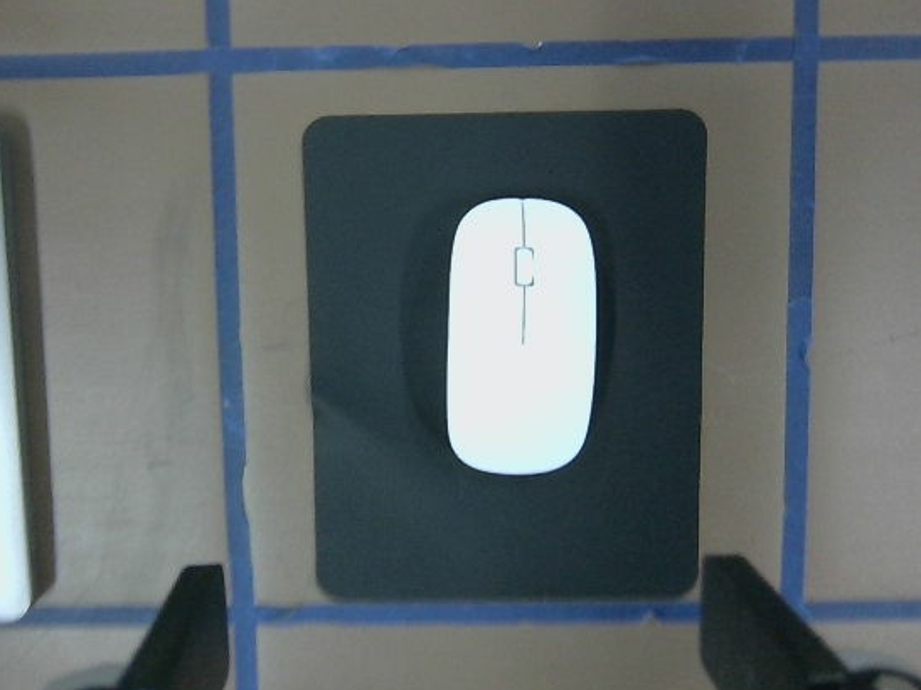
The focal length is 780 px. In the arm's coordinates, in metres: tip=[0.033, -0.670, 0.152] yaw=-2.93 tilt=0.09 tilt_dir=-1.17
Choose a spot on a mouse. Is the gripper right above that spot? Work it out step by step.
Mouse: at (522, 260)
Spot straight below the gripper: (438, 422)
Gap right in the picture ≈ 0.034 m
Gap up in the picture ≈ 0.067 m
Picture right, in the arm's axes = (cos(yaw), sin(yaw)) = (cos(-2.93), sin(-2.93)) = (-0.978, -0.210)
Picture up, in the arm's axes = (-sin(yaw), cos(yaw)) = (0.210, -0.978)
Move = gap right · picture right + gap up · picture up = 0.034 · (-0.978, -0.210) + 0.067 · (0.210, -0.978) = (-0.019, -0.073) m
New position = tip + move = (0.033, -0.670) + (-0.019, -0.073) = (0.014, -0.743) m
Length of the move = √((-0.019)² + (-0.073)²) = 0.075 m
Lined up (within 0.02 m)? 0.075 ≥ 0.02, so no
